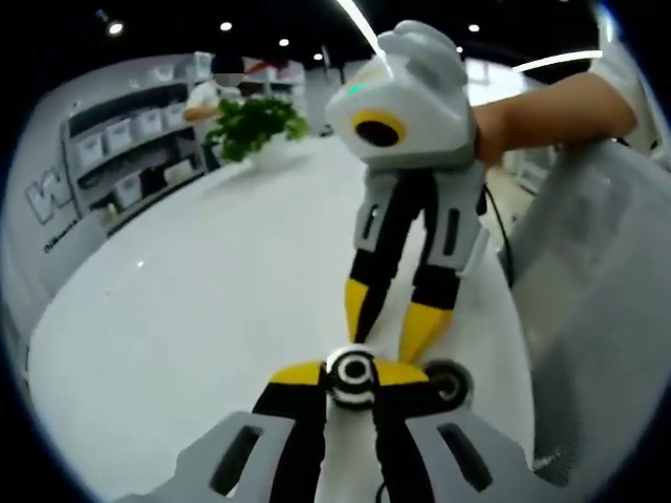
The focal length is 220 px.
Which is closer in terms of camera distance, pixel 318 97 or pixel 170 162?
pixel 170 162

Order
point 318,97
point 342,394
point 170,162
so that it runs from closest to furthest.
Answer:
point 342,394 → point 170,162 → point 318,97

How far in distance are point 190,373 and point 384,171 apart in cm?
22.7

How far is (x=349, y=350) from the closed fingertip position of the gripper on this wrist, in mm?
18

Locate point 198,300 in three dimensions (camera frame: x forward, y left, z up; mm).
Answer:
(213, 165, -49)

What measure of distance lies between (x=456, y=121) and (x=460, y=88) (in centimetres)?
2.9

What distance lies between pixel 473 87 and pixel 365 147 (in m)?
5.194

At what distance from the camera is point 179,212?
0.524 meters

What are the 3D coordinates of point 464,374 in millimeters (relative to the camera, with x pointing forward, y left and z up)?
(107, -74, -71)

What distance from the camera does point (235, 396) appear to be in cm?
12.5

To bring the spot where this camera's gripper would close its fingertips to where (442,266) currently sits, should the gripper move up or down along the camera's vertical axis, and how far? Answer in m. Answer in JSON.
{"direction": "up", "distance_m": 0.054}

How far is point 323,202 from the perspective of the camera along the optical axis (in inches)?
15.54

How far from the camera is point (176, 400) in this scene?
0.373 feet

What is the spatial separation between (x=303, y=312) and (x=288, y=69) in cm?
451.8

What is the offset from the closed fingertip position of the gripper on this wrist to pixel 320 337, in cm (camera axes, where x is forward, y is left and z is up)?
(5.1, 2.1, -0.5)

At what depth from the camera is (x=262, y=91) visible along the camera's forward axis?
2.574m

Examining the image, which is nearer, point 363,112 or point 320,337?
point 363,112

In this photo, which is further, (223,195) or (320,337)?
(223,195)

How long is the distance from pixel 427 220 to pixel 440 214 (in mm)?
15

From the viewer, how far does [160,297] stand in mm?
221

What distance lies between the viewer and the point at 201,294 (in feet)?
0.722

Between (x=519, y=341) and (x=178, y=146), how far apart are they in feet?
10.348

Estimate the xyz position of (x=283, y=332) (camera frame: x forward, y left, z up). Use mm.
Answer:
(174, 49, -63)

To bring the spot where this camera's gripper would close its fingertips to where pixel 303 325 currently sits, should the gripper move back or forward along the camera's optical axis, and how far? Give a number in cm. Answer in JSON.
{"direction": "forward", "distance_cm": 6.3}

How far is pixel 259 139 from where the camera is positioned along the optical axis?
60.6 cm

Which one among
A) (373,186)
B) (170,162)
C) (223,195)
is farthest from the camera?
(170,162)

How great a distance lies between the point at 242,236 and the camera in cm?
32.6
